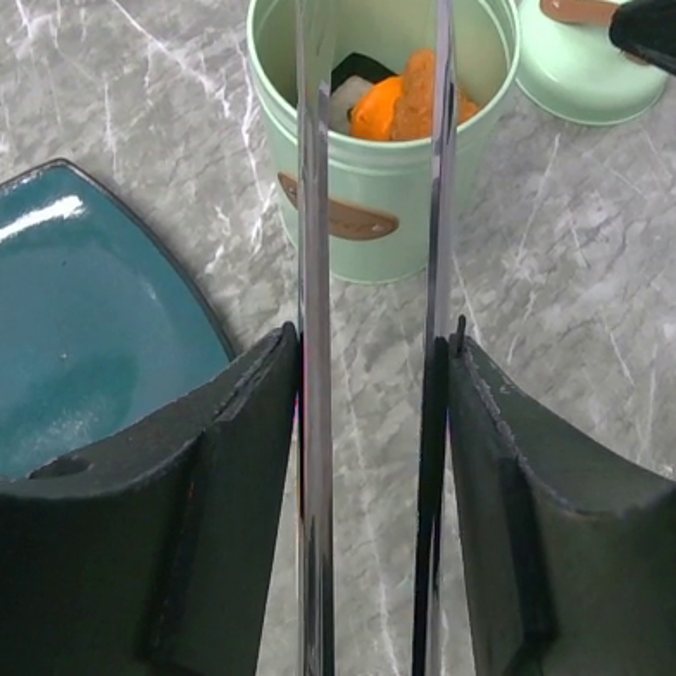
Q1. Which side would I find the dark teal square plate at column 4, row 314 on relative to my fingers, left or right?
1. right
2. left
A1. 2

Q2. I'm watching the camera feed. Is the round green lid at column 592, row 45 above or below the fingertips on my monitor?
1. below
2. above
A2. 2

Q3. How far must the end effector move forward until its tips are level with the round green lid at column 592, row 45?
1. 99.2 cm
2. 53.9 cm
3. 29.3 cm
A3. 3

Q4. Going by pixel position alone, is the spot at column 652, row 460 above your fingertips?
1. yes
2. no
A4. 2

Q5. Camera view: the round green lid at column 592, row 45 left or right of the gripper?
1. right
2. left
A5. 1

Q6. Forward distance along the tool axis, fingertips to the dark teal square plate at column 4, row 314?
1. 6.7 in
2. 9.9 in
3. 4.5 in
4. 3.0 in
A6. 3

